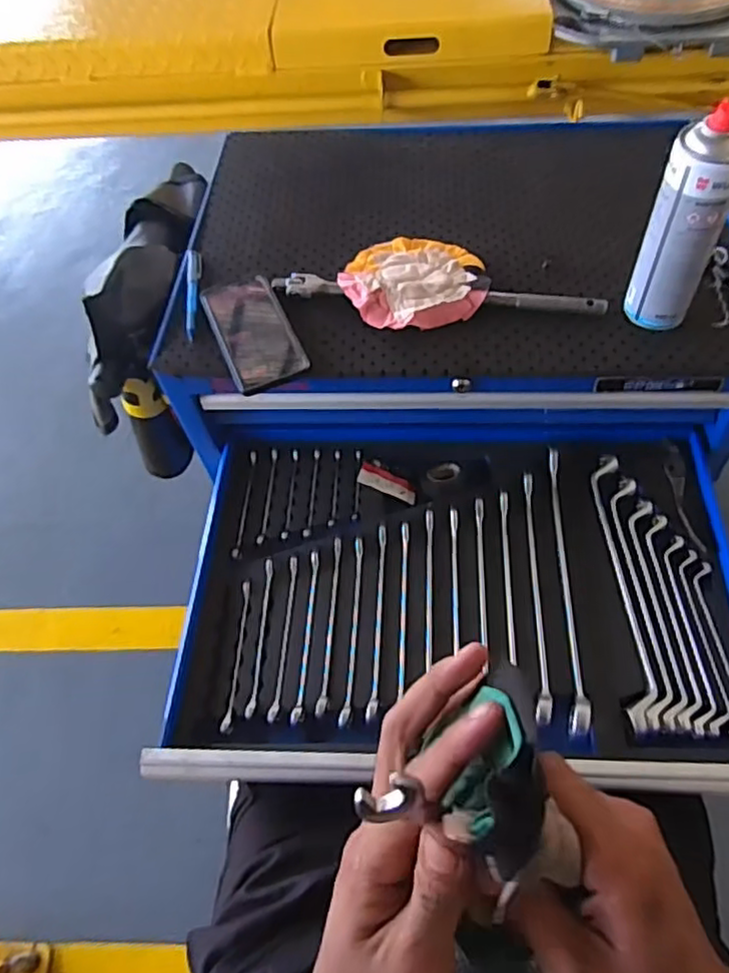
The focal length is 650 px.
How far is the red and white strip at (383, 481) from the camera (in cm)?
78.4
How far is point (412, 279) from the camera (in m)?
0.72
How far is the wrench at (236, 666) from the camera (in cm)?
67.5
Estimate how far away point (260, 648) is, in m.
0.68
